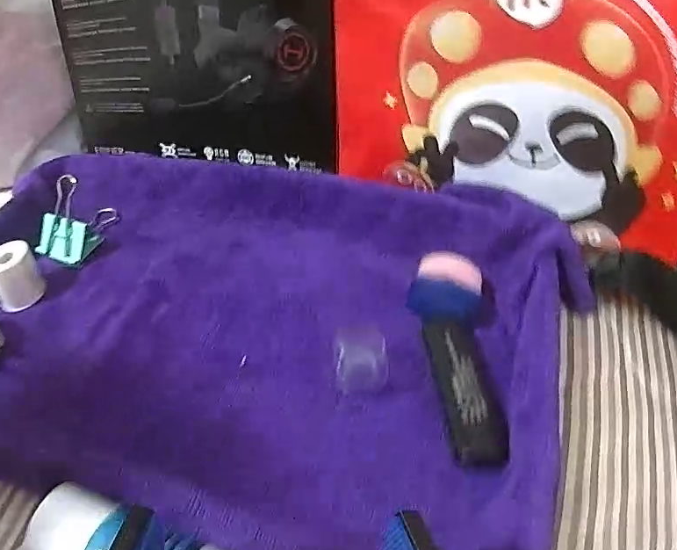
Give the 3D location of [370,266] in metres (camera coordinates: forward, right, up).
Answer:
(0.297, 0.017, 0.005)

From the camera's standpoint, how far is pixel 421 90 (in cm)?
28.7

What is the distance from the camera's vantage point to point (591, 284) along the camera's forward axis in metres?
0.28

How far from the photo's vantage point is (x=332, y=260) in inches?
11.87

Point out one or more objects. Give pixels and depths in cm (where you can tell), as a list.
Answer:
- teal binder clip [67, 240]: 30.1 cm
- white tape roll [14, 277]: 26.3 cm
- black headset box [194, 33]: 32.0 cm
- clear small cube [359, 360]
- black bar [464, 394]: 21.9 cm
- purple towel [229, 350]: 25.1 cm

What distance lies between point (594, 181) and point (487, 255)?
0.263 ft

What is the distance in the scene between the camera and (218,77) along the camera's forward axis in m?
0.34

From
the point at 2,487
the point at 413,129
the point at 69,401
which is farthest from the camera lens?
the point at 413,129

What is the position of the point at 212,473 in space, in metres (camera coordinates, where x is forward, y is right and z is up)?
(0.200, -0.050, -0.078)

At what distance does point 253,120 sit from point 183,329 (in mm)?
162

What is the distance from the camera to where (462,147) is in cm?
29.6

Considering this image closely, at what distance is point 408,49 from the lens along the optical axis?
27.6cm

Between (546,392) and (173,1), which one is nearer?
(546,392)

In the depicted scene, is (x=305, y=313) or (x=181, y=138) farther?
(x=181, y=138)

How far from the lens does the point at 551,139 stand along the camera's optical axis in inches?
10.86

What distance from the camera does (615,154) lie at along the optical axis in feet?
0.88

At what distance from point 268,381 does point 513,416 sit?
108mm

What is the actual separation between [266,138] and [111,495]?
26.1cm
